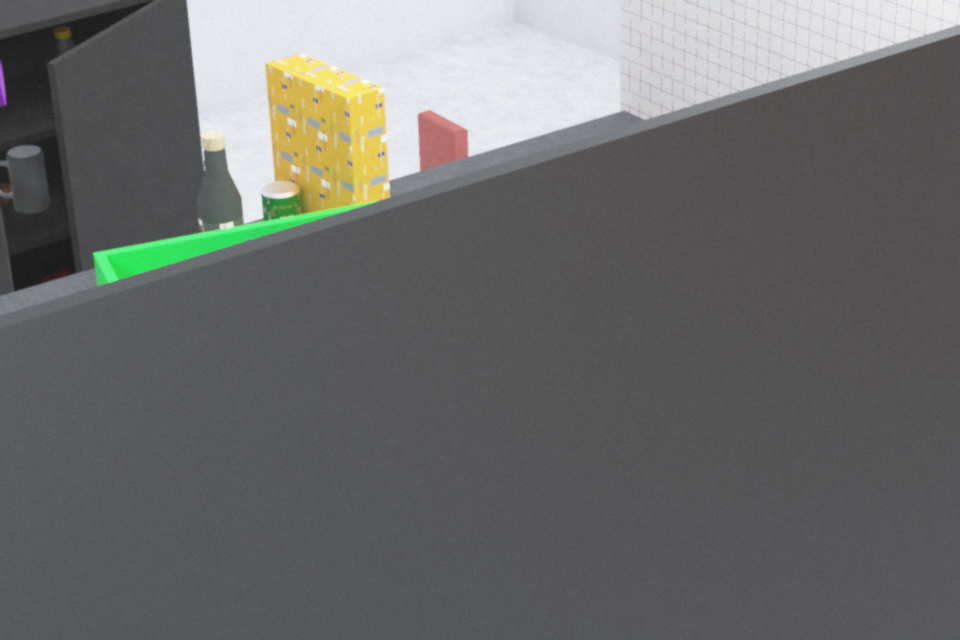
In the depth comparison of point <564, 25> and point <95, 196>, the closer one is point <95, 196>.
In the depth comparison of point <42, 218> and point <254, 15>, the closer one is point <42, 218>.
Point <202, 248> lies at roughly 2.40 meters from the camera.
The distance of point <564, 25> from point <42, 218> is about 2.88 meters.
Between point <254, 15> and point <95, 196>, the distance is 2.44 meters.
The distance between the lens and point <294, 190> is 2.61 meters.
